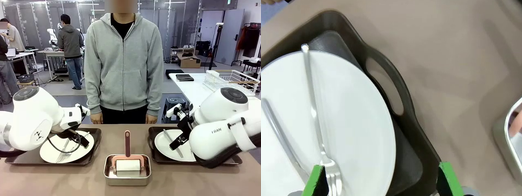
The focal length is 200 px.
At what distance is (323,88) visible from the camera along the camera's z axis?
0.813 feet

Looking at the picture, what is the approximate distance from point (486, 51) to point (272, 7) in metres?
1.498

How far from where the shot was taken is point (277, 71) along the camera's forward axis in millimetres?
255

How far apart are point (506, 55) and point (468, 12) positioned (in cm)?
8.8

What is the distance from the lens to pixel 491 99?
0.255 meters

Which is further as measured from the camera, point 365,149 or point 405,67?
point 405,67

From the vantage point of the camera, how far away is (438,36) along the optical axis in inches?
10.87

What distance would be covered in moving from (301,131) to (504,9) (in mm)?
374

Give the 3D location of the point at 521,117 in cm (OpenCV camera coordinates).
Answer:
(15.0, 2.0, 19.6)

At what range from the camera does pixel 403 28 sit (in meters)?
0.281

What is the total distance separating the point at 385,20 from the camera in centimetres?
28.5

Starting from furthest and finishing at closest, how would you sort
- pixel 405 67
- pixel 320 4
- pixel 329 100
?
pixel 320 4
pixel 405 67
pixel 329 100

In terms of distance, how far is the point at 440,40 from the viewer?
0.902ft

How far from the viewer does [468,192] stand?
0.103 m

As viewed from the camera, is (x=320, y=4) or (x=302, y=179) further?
(x=320, y=4)

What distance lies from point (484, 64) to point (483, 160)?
0.135 m

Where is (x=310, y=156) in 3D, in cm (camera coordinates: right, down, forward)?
(-10.7, 7.7, 24.0)

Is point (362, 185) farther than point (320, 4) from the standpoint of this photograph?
No

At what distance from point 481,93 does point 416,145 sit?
0.116 metres

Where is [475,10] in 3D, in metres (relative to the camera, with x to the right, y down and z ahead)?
(0.137, -0.142, 0.283)

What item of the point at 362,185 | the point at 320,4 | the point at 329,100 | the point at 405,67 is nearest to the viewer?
the point at 362,185

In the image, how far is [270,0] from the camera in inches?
16.60

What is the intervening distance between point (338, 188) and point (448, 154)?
14.9 cm
